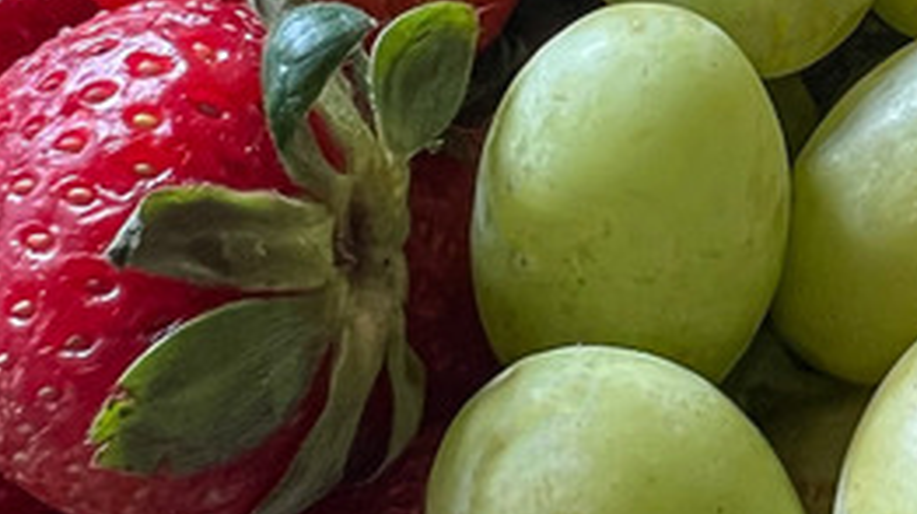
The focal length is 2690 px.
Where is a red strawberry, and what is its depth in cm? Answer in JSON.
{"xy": [176, 260], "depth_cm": 15.4}
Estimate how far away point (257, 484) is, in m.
0.165
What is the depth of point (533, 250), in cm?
16.9
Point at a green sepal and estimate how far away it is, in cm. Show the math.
Location: (215, 386)
Edges: (96, 459), (330, 312)
Size in pixels = √((330 - 96)² + (459 - 312)²) = 276 px
True size ≈ 1.6 cm
Distance = focal length · true size / size in pixels = 2690 · 1.6 / 276 = 15.6 cm
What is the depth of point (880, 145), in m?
0.178
